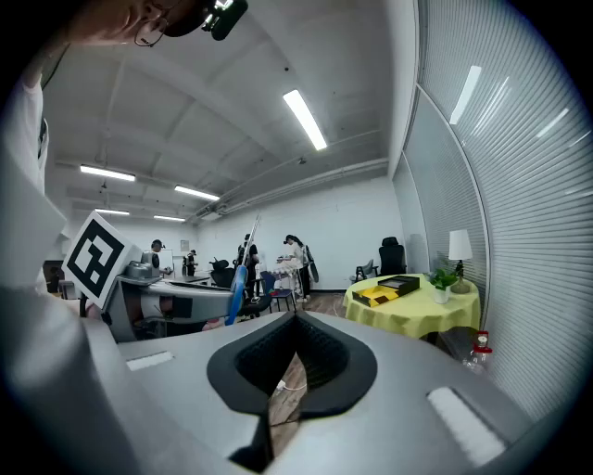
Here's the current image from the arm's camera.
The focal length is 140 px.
Is it the case that the point at (350, 117) is closer to the camera than the point at (403, 139)? (yes/no)
No
From where this photo was taken, how far away is the point at (318, 134)? Answer in a sentence.
The point at (318, 134) lies at roughly 1.85 meters from the camera.
In this image, is the point at (314, 223) over 7 meters away from the camera? (yes/no)
No
